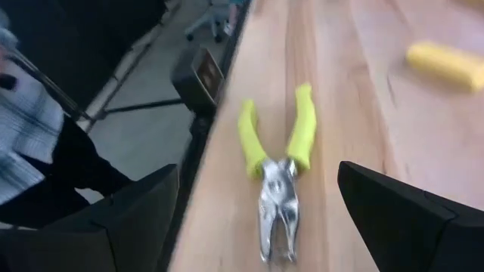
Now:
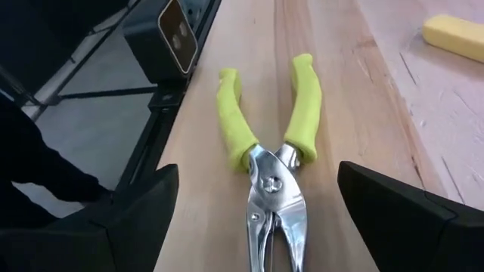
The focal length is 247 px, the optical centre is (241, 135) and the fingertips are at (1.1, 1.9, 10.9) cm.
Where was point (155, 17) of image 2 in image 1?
[193, 67]
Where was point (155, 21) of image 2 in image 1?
[193, 71]
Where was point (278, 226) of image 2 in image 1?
[279, 218]
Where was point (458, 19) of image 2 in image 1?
[435, 45]
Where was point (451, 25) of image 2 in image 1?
[428, 51]
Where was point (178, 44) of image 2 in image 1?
[209, 80]
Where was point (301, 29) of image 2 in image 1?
[307, 59]
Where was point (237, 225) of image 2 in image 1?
[252, 219]
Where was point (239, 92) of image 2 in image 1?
[254, 117]
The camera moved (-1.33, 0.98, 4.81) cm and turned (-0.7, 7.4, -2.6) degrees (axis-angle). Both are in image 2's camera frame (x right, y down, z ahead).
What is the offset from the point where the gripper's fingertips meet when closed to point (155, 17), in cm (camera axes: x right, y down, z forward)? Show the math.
In image 1: (193, 67)
Lens distortion: small
Without the rotation = (193, 67) rotated by (0.7, -7.4, 2.6) degrees = (162, 58)
Shift in y = 58 − 17 = 41 px
Pixels from centre = 58 − 135 = -77 px
Depth = (focal length × move down − pixels from centre × move ahead) / shift = (247 × 0.98 − (-77) × 4.81) / 41 = (242.06 − (-370.37)) / 41 = 612.43 / 41 = 14.9 cm
Right of the camera = (x − centre x) × depth / focal length = (155 − 241) × 14.9 / 247 = -5.2 cm
Down from the camera = (y − centre y) × depth / focal length = (17 − 135) × 14.9 / 247 = -7.1 cm
Offset = (right, down, depth) − fingertips = (-5.2, -7.1, 14.9) − (1.1, 1.9, 10.9) = (-6.3, -9.0, 4.0) cm
Between the fingers? no
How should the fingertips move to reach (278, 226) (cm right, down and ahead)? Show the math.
In image 1: (279, 218)
Lens distortion: small
Without the rotation = (279, 218) rotated by (0.7, -7.4, 2.6) degrees = (243, 215)
Shift in x = 243 − 278 = -35 px
Pixels from centre = 243 − 241 = 2 px
Depth = (focal length × move right − pixels from centre × move ahead) / shift = (247 × (-1.33) − 2 × 4.81) / (-35) = (-328.51 − 9.62) / (-35) = -338.13 / (-35) = 9.7 cm
Right of the camera = (x − centre x) × depth / focal length = (278 − 241) × 9.7 / 247 = 1.5 cm
Down from the camera = (y − centre y) × depth / focal length = (226 − 135) × 9.7 / 247 = 3.6 cm
Offset = (right, down, depth) − fingertips = (1.5, 3.6, 9.7) − (1.1, 1.9, 10.9) = (0.4, 1.7, -1.2) cm
Between the fingers? maybe
